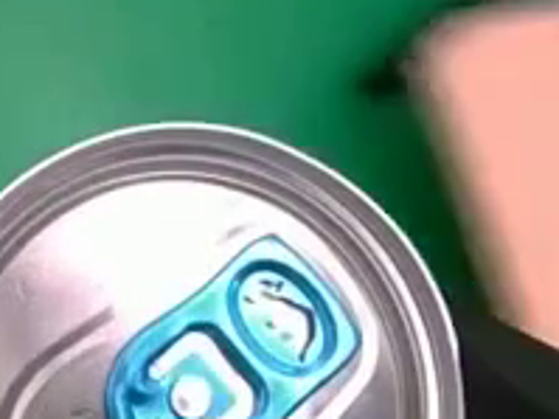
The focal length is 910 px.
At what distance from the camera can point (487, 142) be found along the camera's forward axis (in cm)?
27.9

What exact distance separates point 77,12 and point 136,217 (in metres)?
0.225

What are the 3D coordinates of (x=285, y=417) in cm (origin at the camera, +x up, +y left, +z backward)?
(-1.8, 0.0, -8.0)

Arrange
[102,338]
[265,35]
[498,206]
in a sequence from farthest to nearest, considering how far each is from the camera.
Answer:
[265,35] → [498,206] → [102,338]

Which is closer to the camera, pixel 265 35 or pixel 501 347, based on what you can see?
pixel 501 347

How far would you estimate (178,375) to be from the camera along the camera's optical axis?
0.080 meters

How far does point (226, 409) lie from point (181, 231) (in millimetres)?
17

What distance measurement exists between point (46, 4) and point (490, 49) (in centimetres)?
13.9

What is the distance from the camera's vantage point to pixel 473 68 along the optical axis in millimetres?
285

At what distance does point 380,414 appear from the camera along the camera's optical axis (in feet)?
0.274

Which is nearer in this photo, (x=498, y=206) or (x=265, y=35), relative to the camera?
(x=498, y=206)

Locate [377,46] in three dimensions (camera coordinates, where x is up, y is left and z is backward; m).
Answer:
(0.057, -0.033, -0.330)

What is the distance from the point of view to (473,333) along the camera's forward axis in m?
0.095

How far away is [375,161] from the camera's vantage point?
1.037ft

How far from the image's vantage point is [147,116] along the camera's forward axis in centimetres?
29.1

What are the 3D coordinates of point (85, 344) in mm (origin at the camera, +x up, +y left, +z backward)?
(-12, 17, -81)

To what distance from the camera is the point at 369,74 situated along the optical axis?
325mm

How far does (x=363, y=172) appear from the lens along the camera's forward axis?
1.027 feet

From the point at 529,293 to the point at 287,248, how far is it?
0.643 feet

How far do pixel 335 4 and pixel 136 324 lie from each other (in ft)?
0.862

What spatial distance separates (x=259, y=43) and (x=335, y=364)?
24.1 centimetres

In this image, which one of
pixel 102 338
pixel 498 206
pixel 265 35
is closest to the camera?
pixel 102 338

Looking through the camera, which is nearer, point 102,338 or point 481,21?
point 102,338
